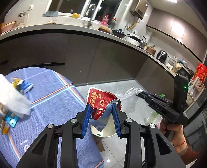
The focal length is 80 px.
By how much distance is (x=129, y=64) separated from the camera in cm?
135.2

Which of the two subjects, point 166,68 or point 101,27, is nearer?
point 101,27

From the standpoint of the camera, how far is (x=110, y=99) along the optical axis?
0.151 meters

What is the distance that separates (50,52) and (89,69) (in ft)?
1.769

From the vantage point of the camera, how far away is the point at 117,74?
1405 millimetres

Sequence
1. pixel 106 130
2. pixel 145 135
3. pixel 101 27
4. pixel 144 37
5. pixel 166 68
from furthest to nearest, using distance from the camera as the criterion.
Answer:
pixel 144 37
pixel 166 68
pixel 101 27
pixel 106 130
pixel 145 135

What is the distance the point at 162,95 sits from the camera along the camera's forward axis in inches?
46.25

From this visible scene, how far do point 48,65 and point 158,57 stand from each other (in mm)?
2105

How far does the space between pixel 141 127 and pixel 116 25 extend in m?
1.783

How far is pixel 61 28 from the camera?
1.561 feet

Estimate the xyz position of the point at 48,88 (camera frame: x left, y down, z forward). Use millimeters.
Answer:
(208, 6, 261)

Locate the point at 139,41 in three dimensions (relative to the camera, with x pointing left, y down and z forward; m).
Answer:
(-0.771, -0.901, 1.273)

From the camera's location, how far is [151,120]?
1.010 meters

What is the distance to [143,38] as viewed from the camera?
1410 mm

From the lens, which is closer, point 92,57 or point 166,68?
point 92,57

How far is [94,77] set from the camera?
1.159 metres

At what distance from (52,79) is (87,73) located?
2.453ft
